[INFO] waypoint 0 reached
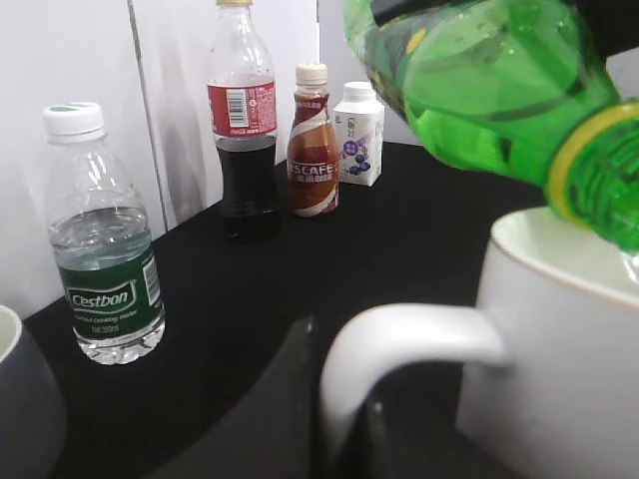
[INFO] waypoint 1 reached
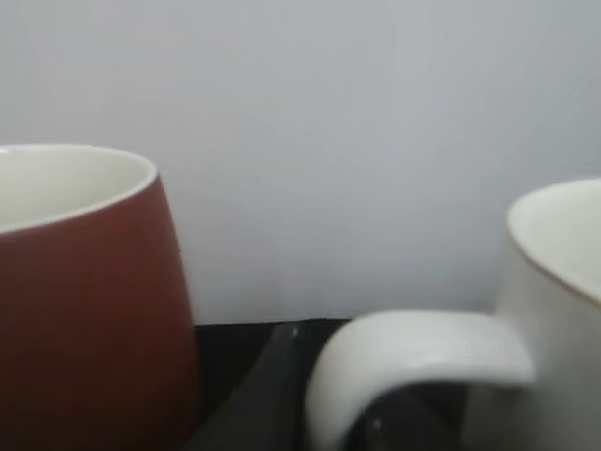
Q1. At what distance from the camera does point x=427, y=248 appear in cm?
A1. 30.5

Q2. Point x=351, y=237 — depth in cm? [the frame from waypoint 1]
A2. 29.9

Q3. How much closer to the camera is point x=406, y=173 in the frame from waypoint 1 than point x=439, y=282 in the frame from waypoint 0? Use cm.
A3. 13.9

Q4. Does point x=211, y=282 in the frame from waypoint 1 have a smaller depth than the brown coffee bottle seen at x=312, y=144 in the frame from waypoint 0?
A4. Yes

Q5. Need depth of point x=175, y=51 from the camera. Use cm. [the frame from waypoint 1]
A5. 26.8

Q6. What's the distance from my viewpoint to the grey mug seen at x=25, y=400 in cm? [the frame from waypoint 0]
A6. 23.8

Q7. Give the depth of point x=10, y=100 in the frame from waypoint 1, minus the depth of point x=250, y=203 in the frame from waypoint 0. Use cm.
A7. -20.0

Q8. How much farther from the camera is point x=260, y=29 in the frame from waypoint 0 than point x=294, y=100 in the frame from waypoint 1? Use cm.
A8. 37.9

